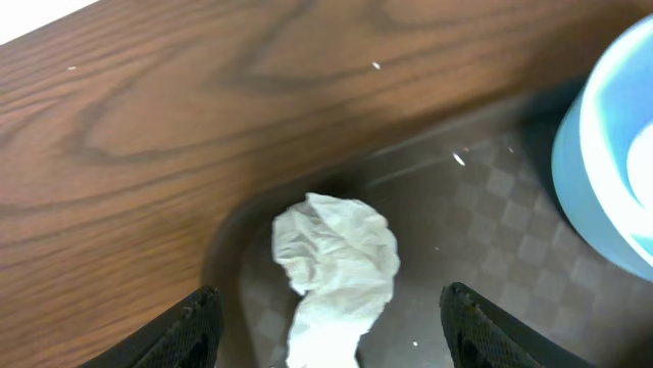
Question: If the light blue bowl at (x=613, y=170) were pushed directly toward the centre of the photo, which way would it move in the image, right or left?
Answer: left

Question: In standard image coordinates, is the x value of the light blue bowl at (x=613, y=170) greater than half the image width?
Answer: yes

